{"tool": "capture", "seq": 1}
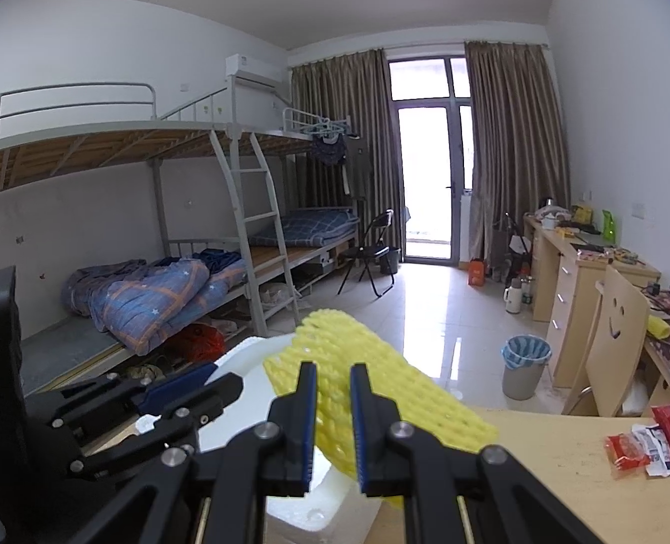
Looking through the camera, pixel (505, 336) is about 1.9 metres away.
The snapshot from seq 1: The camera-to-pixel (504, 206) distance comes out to 2.9 metres.
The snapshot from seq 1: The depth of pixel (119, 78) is 1.7 metres.
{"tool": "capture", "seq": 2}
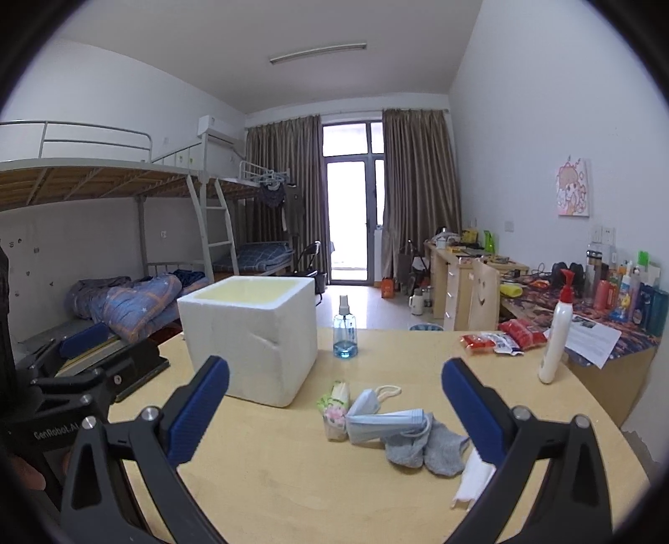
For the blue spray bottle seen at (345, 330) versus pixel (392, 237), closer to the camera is the blue spray bottle seen at (345, 330).
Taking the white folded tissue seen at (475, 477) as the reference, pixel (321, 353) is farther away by 0.3 metres.
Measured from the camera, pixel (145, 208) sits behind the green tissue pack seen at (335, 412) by 1.8 metres.
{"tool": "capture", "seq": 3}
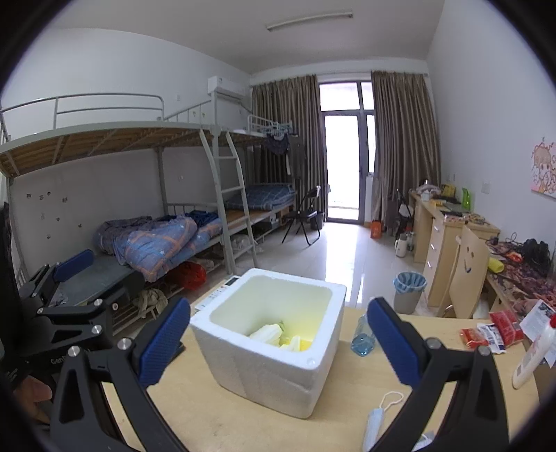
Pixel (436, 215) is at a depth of 1.4 metres.
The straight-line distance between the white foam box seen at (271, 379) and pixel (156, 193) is 2.6 metres.
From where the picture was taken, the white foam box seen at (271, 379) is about 0.2 metres away.
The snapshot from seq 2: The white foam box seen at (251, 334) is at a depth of 0.3 metres.
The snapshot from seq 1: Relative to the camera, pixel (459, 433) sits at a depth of 0.1 metres.
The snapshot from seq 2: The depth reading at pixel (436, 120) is 3.0 metres.
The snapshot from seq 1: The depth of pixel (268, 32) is 2.9 metres.
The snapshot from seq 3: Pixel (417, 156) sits 2.6 metres from the camera.
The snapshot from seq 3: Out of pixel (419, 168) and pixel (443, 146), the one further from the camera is pixel (419, 168).
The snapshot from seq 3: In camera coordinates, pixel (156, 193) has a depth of 2.3 metres.
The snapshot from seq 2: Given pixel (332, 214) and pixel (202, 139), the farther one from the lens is pixel (332, 214).
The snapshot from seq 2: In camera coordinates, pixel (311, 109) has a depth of 3.4 metres.
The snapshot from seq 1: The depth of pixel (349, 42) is 3.2 metres.
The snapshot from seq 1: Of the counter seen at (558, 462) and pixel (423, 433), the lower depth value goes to pixel (423, 433).
